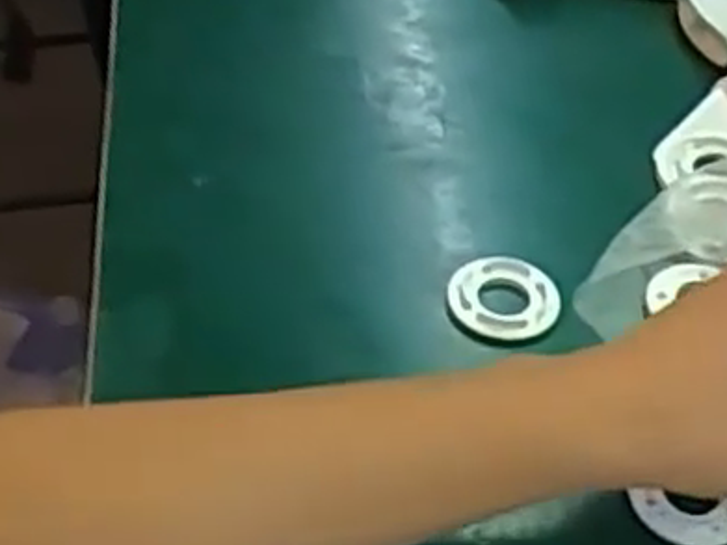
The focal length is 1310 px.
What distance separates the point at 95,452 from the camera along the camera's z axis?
1.285ft

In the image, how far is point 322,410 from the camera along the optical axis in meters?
0.400

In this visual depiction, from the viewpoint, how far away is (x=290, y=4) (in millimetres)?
682

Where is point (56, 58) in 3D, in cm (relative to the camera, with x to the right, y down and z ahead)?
(-42.7, -29.8, 184.3)

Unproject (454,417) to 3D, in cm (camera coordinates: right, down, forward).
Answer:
(2.7, 4.4, 39.4)

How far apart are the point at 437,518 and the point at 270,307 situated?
0.154 meters

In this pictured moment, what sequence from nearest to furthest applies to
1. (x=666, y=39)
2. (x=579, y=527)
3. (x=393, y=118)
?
1. (x=579, y=527)
2. (x=393, y=118)
3. (x=666, y=39)

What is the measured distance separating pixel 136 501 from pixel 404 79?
12.19 inches

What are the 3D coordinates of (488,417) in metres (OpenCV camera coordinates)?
(0.037, 0.043, 0.392)

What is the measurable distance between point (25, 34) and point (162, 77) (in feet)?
4.314

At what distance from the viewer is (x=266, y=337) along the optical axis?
1.712 feet

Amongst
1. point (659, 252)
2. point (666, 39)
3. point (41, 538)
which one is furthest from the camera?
point (666, 39)

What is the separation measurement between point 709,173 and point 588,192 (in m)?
0.056

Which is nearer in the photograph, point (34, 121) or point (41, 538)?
point (41, 538)

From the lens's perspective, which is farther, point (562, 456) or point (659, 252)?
point (659, 252)

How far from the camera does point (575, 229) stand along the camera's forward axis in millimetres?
553

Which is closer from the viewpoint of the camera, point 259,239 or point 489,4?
point 259,239

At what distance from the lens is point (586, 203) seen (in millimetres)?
570

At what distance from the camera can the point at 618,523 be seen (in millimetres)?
460

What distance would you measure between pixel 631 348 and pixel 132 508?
157mm

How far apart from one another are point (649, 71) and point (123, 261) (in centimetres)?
28.8

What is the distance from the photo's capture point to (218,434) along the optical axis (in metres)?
0.396

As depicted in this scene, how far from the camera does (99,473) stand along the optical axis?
1.277 feet
